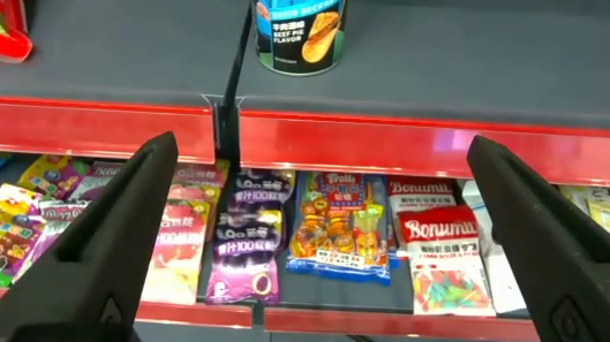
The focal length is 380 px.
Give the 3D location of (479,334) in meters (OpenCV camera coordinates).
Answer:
(0.268, 0.252, 0.588)

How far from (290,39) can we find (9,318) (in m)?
0.214

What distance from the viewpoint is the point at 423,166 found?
0.255 m

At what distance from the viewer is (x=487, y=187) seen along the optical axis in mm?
117

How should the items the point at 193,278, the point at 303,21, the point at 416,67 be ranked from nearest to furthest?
the point at 303,21, the point at 416,67, the point at 193,278

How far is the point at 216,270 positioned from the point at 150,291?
0.099 metres

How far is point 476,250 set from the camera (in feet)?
1.962

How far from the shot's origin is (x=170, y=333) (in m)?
0.889

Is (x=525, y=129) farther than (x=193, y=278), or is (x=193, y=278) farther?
(x=193, y=278)

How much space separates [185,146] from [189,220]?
37.9 cm

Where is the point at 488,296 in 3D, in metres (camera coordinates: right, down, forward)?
(0.280, 0.193, 0.585)

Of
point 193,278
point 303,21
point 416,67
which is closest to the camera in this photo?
point 303,21

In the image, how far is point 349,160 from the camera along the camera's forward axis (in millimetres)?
254

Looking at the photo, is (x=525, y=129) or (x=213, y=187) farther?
(x=213, y=187)

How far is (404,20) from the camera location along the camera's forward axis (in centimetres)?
31.7

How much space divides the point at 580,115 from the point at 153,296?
1.820 ft

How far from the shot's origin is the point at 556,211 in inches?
3.69

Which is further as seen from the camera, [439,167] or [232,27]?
[232,27]

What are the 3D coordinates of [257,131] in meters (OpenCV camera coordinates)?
(-0.031, -0.025, 0.245)

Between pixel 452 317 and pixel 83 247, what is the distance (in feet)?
1.971

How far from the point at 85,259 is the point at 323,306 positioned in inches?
20.92

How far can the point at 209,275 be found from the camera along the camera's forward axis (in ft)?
1.906

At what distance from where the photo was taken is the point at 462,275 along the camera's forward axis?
0.588 meters
